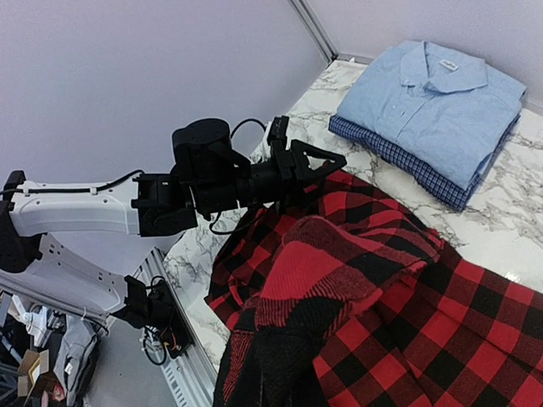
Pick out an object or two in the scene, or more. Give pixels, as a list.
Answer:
- bunched cuff [339,280]

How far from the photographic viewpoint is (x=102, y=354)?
0.673 metres

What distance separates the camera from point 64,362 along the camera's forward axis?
0.663 meters

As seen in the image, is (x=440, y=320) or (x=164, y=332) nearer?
(x=440, y=320)

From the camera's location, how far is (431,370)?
0.283 metres

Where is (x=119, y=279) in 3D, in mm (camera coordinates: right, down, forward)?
(-267, 143, 480)

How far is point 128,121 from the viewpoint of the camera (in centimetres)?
56.5

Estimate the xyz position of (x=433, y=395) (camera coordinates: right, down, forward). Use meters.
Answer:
(0.208, 0.239, 0.263)

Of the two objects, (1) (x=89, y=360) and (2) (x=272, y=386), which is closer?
(2) (x=272, y=386)

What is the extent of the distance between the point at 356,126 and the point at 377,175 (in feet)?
0.295

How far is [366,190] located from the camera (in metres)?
0.446

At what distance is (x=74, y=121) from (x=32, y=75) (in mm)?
136

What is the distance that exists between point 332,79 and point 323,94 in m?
0.056

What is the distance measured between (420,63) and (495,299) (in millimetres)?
380

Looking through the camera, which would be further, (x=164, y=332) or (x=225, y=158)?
(x=164, y=332)

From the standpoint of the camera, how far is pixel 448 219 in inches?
14.52

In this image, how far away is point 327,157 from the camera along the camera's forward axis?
0.400 m

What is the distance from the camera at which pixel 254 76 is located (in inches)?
26.99
